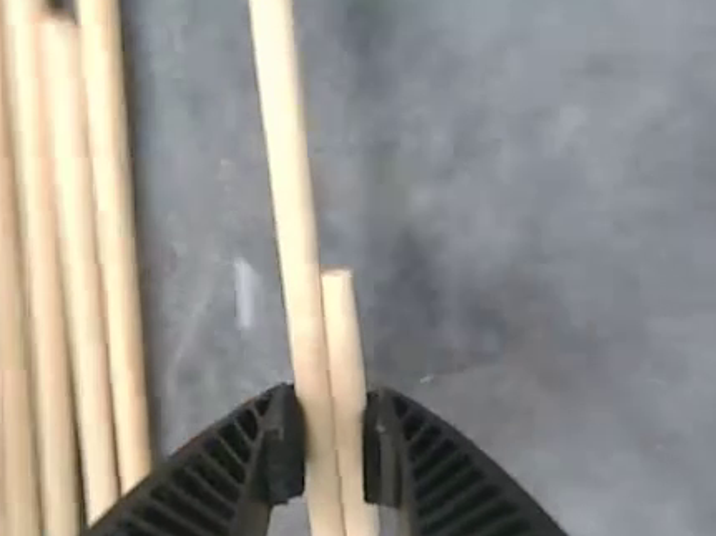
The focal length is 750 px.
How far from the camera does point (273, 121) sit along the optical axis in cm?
12.0

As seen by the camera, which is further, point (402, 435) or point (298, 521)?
point (298, 521)

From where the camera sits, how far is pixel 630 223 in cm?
12.7

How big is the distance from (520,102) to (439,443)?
0.183ft

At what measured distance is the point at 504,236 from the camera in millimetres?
128

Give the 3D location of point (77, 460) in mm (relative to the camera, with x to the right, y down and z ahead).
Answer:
(-52, 36, 142)

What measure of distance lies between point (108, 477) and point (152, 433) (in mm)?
10

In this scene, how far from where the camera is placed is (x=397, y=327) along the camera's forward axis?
13.4 centimetres

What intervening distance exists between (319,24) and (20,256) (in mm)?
64

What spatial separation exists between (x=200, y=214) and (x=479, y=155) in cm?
4.8

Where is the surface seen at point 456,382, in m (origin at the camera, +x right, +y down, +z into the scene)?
(0.018, 0.021, 0.138)

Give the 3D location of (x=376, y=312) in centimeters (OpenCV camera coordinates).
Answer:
(0.3, 0.8, 13.4)

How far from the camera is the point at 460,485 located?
0.104 meters

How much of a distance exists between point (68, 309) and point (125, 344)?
0.011 m

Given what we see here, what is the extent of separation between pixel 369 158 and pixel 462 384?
0.149 ft

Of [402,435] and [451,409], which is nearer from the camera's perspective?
[402,435]

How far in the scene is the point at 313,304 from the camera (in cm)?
12.5

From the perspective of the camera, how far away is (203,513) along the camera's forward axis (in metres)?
0.097

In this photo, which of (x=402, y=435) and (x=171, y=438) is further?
(x=171, y=438)

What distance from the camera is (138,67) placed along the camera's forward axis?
0.120 meters

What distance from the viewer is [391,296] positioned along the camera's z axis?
133mm
